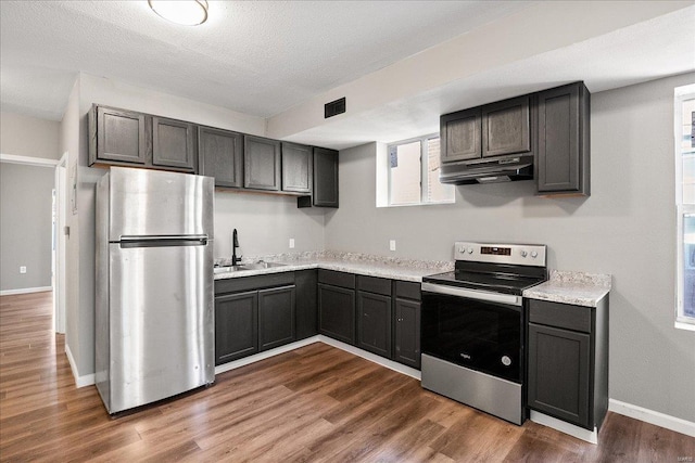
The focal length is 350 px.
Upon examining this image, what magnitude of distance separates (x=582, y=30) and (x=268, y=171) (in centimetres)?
296

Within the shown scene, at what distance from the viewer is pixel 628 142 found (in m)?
2.46

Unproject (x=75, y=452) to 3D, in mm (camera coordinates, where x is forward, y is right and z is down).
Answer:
(2090, -1613, 1313)

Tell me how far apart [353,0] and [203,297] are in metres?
2.38

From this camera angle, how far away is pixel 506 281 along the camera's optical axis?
8.95 feet

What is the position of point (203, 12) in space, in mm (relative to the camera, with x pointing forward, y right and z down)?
(1974, -806, -1228)

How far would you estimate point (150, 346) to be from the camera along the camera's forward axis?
2615mm

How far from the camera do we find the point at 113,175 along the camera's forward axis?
8.14 ft

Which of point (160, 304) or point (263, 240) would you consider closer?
point (160, 304)

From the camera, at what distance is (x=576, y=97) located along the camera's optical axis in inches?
94.6

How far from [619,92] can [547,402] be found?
2.20 metres

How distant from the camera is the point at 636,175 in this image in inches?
95.6

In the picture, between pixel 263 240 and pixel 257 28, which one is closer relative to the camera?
pixel 257 28

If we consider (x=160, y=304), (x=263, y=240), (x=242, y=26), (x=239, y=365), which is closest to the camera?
(x=242, y=26)

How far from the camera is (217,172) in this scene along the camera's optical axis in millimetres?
3482

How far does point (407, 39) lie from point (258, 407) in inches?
112

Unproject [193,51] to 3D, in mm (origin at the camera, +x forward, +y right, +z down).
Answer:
(2543, -1109, -1300)

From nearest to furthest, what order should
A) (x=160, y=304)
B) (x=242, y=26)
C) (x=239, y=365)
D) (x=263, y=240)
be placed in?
1. (x=242, y=26)
2. (x=160, y=304)
3. (x=239, y=365)
4. (x=263, y=240)

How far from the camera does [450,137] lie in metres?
3.08

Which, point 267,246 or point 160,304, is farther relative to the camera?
point 267,246

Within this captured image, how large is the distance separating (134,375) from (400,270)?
2375 mm

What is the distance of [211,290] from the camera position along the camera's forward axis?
2949mm

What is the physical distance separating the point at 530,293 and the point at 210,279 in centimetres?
243
